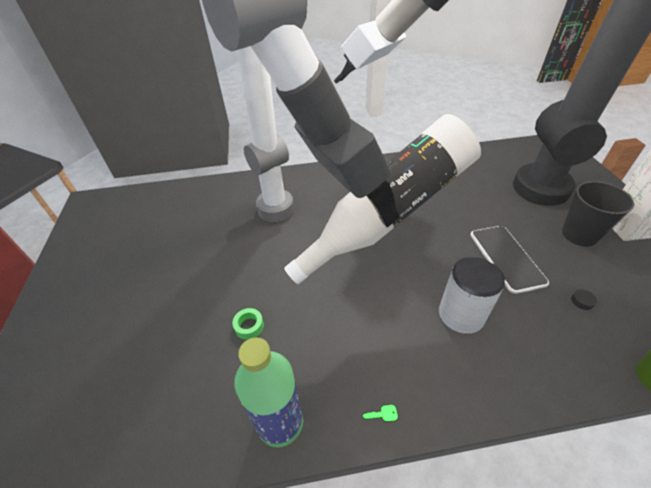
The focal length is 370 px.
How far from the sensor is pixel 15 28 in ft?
6.11

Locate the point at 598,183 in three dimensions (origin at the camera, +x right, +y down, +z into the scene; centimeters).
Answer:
(51.3, -11.4, 69.1)

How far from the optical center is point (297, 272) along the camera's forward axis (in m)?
0.50

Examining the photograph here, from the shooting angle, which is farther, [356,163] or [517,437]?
[517,437]

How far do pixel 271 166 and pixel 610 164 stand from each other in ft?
6.40

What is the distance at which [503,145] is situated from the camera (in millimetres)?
959

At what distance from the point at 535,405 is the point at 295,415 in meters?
0.34

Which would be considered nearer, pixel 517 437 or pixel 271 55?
pixel 271 55

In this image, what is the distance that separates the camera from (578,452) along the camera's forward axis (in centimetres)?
113.4

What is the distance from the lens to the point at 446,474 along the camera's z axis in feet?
3.63

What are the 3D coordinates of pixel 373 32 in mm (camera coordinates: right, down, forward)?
(73, -319, 554)

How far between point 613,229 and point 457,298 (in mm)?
444

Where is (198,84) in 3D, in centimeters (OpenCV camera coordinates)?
(-65.1, -82.2, 189.2)

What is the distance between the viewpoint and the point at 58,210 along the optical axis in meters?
2.02

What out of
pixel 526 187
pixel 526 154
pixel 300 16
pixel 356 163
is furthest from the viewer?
pixel 526 154

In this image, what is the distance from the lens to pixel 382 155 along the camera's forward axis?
1.258ft

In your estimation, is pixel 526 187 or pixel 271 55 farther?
pixel 526 187

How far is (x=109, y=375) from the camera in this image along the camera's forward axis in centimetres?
56.4

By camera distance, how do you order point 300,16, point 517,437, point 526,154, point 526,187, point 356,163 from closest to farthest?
point 300,16 → point 356,163 → point 517,437 → point 526,187 → point 526,154

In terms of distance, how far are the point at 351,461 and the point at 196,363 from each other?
27.2cm

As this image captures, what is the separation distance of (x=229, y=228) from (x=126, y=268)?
210 millimetres

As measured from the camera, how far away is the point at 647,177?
2.151 feet

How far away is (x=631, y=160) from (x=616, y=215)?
1.62 metres
